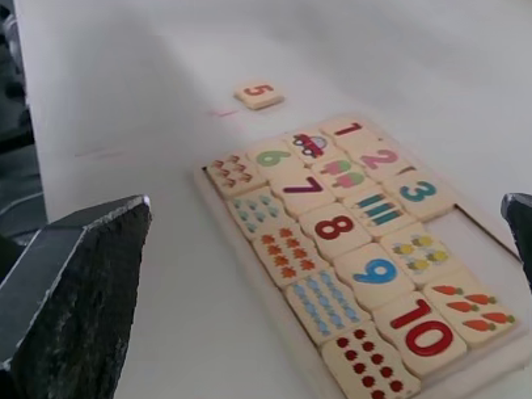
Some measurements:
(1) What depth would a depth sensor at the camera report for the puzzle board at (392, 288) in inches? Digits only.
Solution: 9.5
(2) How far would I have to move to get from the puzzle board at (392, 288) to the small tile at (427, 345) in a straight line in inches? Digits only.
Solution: 1.3
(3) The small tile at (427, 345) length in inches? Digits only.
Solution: 1.4
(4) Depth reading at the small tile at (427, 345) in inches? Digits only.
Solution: 8.5
